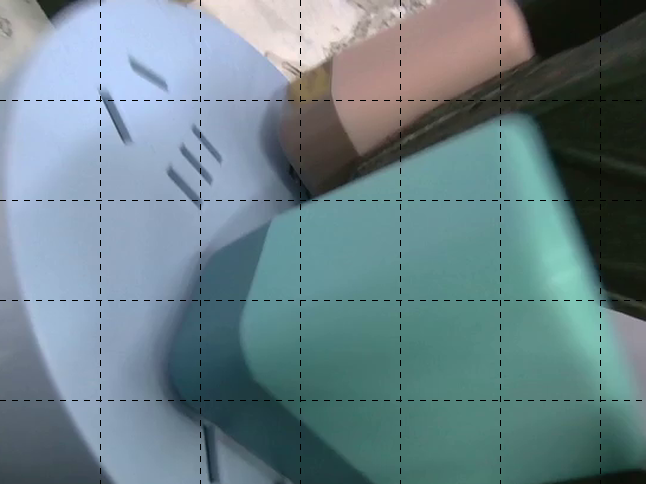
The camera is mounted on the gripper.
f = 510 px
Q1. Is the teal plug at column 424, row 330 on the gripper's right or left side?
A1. right

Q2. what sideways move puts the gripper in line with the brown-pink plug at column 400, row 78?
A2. 26 mm to the right

